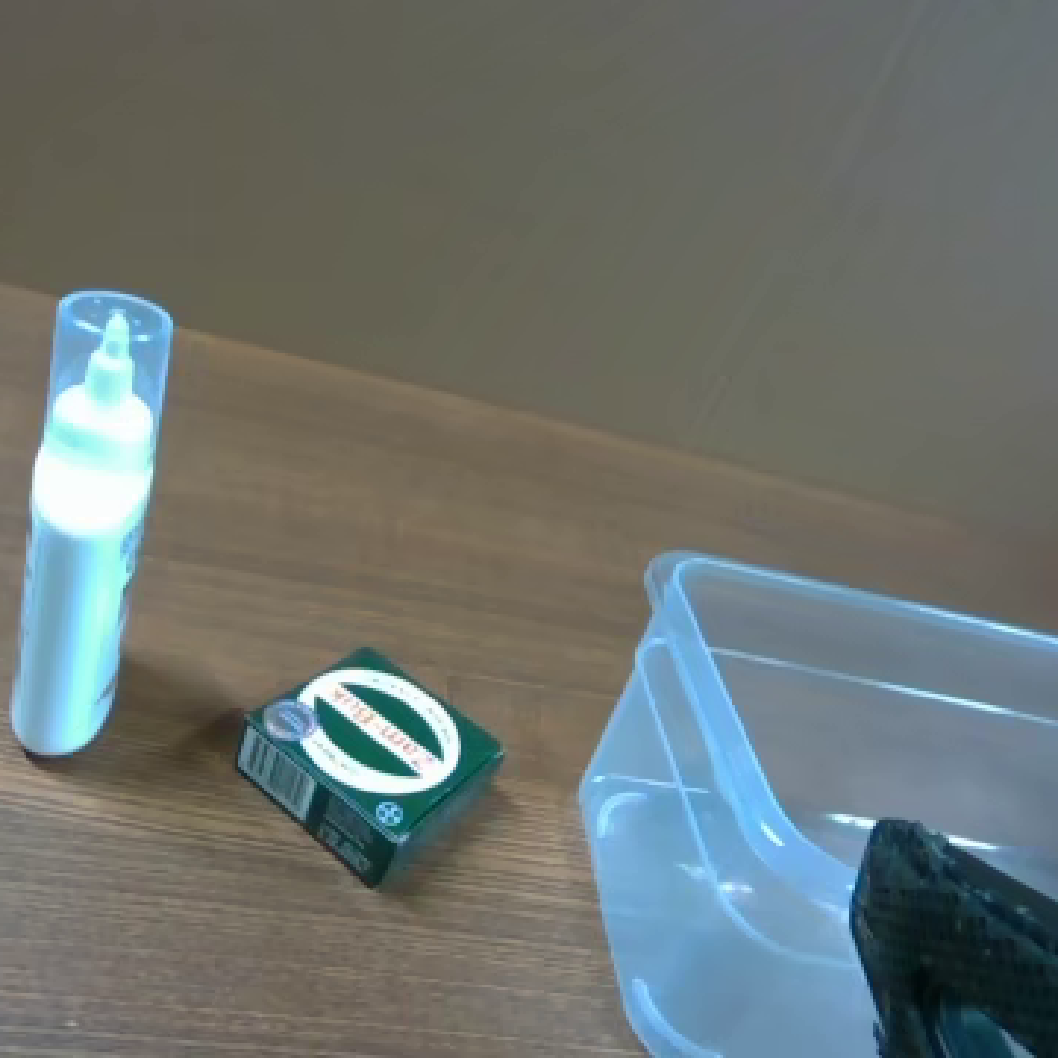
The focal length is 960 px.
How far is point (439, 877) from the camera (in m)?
0.300
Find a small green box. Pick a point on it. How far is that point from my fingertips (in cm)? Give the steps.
Where the fingertips would meet: pixel (395, 868), depth ≈ 9.5 cm
Small green box: pixel (365, 759), depth ≈ 29.7 cm
Ahead = object depth - fingertip depth = 29.7 - 9.5 = 20.2 cm
Right of the fingertips ≈ -1.1 cm
Down from the fingertips ≈ 3.7 cm
Total distance = √(ahead² + right² + down²) = √(20.2² + (-1.1)² + 3.7²) = 20.6 cm
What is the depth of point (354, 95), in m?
0.524
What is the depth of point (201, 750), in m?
0.316
